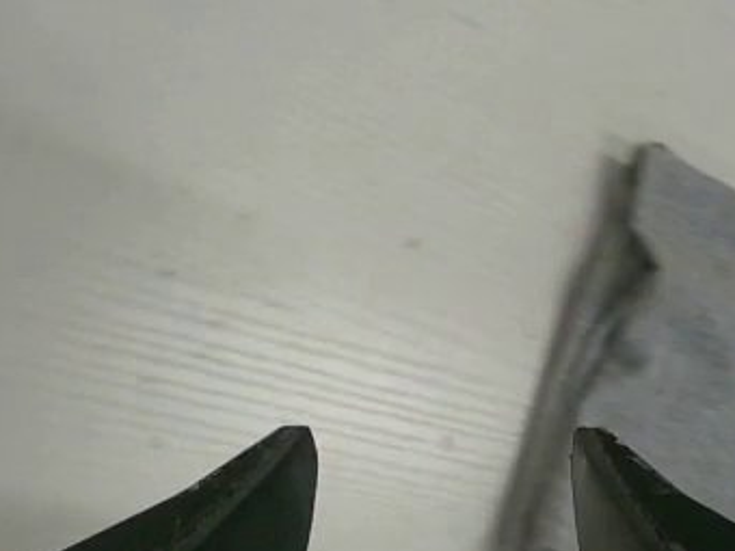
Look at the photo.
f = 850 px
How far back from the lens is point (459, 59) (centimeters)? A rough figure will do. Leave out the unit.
30

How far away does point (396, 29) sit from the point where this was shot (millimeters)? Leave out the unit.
289

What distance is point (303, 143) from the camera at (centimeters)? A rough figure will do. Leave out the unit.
26

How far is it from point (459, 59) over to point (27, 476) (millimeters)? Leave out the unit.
190

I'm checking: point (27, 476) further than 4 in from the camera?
yes

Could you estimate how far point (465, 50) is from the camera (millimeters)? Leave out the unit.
300

